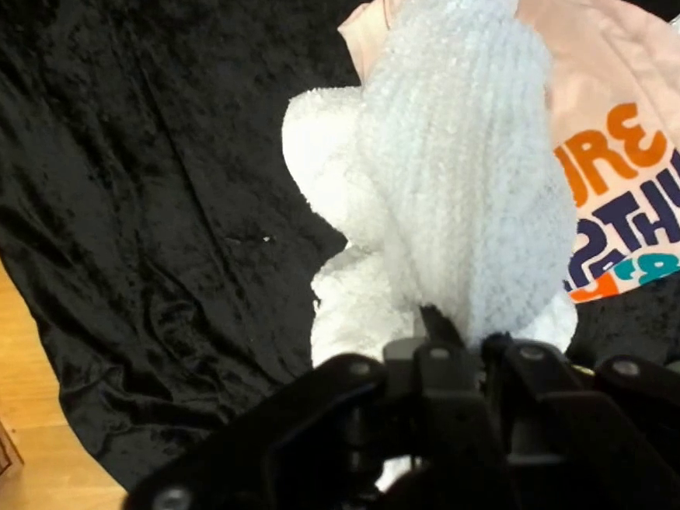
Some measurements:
The held cloth seen at column 472, row 148 lies at roughly 6.2 inches from the camera.
The estimated depth of the surface at column 133, row 458 from the camera is 22.9 inches.
Comparing how far the surface at column 292, row 354 and the surface at column 220, row 451 are from the camera, the farther is the surface at column 292, row 354.
The direct distance between the held cloth seen at column 472, row 148 and the surface at column 133, row 458 works out to 21.4 inches.
Measured from the camera, the surface at column 172, row 340 is 20.7 inches away.
Measured from the camera, the closer of the surface at column 517, row 451 and the surface at column 611, row 302 is the surface at column 517, row 451.
